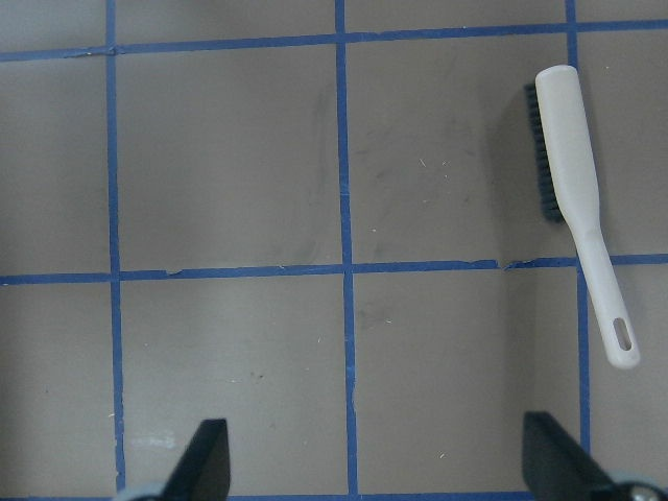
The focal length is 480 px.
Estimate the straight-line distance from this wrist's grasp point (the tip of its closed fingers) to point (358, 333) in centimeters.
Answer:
33.8

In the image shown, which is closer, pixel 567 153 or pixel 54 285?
pixel 567 153

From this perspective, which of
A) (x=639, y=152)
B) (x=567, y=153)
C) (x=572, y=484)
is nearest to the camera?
(x=572, y=484)

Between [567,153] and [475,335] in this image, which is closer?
[567,153]

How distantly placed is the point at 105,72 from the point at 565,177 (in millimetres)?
469

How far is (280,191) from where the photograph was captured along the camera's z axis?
1.640ft

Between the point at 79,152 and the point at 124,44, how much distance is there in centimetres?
12.3

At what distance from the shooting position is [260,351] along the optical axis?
501mm

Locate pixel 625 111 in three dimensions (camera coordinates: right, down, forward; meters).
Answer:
(0.292, -0.142, 0.486)

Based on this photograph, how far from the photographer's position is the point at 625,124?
486mm

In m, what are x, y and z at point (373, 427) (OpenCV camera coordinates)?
(0.039, 0.179, 0.497)

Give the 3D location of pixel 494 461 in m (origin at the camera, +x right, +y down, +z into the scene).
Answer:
(0.161, 0.213, 0.492)

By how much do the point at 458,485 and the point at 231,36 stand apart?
0.518 metres

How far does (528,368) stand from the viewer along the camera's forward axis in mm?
491

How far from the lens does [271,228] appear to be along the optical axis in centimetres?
50.0

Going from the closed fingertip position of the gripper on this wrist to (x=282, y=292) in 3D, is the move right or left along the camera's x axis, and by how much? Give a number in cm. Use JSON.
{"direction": "left", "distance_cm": 6.7}

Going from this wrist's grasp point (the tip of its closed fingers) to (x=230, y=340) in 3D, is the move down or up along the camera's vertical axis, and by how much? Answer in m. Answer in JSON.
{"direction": "down", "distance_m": 0.034}

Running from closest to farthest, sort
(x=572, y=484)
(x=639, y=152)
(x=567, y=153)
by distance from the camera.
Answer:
1. (x=572, y=484)
2. (x=567, y=153)
3. (x=639, y=152)

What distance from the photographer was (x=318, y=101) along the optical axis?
0.498 meters

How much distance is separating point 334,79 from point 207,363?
1.055ft

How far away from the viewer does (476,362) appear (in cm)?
49.3

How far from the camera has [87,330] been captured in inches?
20.01

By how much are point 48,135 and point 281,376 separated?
0.352 meters

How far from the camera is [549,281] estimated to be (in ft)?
1.607

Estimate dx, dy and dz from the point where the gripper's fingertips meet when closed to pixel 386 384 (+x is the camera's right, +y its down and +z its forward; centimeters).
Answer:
(4.0, 7.8, 33.6)

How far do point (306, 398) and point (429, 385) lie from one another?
0.416ft
